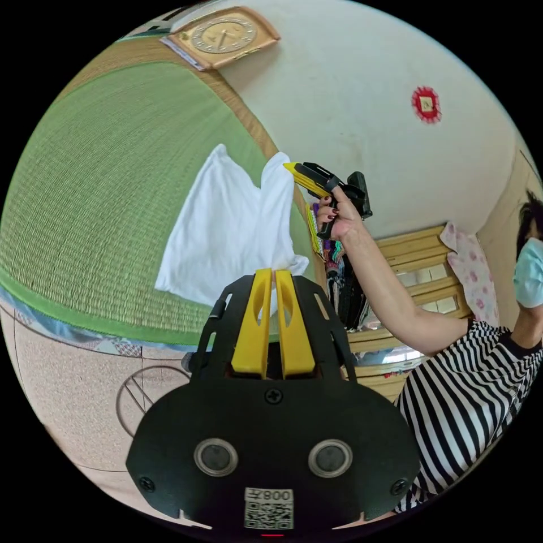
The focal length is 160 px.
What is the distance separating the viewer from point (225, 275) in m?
0.292

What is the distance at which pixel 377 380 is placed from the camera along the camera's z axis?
1.259m

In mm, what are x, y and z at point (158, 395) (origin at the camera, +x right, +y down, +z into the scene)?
(-579, 596, 535)

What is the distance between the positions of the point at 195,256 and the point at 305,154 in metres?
1.030

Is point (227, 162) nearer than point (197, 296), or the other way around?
point (197, 296)

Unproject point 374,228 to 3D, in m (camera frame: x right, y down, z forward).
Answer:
(1.145, -0.535, 1.538)

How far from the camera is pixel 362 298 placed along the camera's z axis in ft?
3.933

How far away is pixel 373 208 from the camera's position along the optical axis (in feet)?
4.129

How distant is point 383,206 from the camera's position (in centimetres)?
121.3

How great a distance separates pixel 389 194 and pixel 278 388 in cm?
163.9

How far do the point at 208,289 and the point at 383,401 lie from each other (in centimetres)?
26.2

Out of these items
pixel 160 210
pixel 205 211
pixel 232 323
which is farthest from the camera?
pixel 205 211

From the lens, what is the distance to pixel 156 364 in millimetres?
593

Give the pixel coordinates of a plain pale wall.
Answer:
[361,85]

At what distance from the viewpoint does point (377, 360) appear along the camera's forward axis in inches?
53.46

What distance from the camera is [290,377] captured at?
0.061 meters

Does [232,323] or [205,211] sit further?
[205,211]

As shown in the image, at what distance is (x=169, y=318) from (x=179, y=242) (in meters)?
0.113
